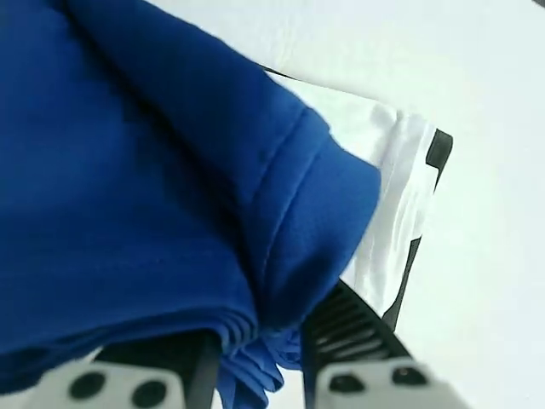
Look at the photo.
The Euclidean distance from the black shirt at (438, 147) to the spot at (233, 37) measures 15.5 cm.
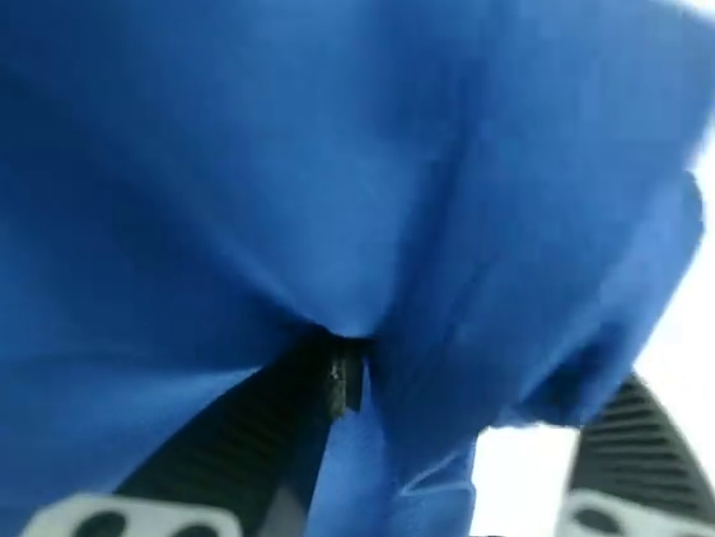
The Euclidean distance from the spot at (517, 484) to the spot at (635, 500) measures 11.2 cm.
